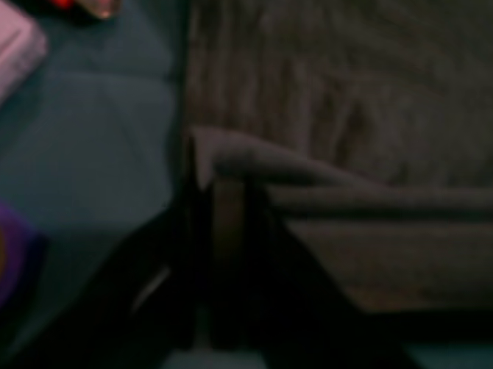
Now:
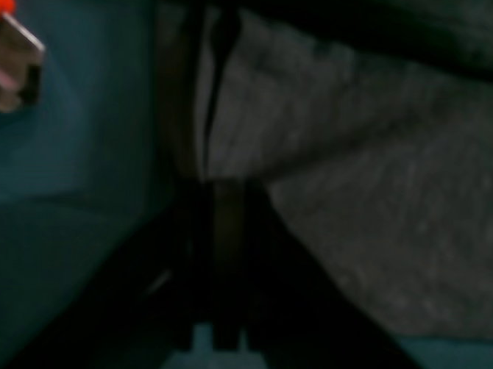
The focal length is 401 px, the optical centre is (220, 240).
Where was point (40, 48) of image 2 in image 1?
out of view
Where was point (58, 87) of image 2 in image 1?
[131, 7]
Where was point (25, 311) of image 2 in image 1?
[111, 146]
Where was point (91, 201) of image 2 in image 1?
[153, 72]
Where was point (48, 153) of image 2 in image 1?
[126, 45]
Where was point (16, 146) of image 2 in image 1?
[106, 42]
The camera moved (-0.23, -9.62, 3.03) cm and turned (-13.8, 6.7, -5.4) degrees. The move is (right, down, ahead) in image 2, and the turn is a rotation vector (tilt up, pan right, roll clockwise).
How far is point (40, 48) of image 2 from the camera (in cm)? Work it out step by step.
In image 1: out of view, so can't triangulate
Estimated depth ≈ 9.7 cm
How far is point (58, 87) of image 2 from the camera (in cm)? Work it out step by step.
In image 1: (131, 7)
Lens distortion: small
Corrected for the turn = (131, 7) rotated by (13.8, -6.7, 5.4) degrees = (89, -172)
Parallax in y = -172 − 87 = -259 px
Pixels from centre = -172 − 240 = -412 px
Depth = (focal length × move down − pixels from centre × move ahead) / parallax = (401 × (-9.62) − (-412) × 3.03) / (-259) = (-3857.62 − (-1248.36)) / (-259) = -2609.26 / (-259) = 10.1 cm
